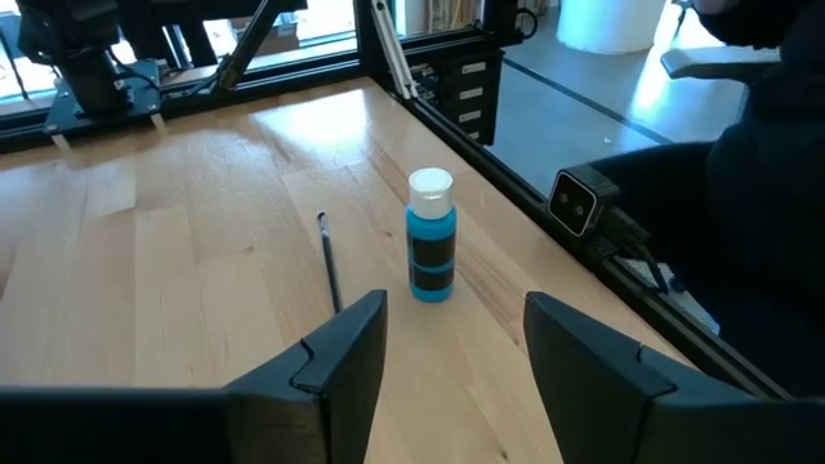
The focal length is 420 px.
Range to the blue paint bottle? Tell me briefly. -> Depth: 25.8 centimeters.
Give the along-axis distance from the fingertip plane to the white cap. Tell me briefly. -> 15.6 centimeters.
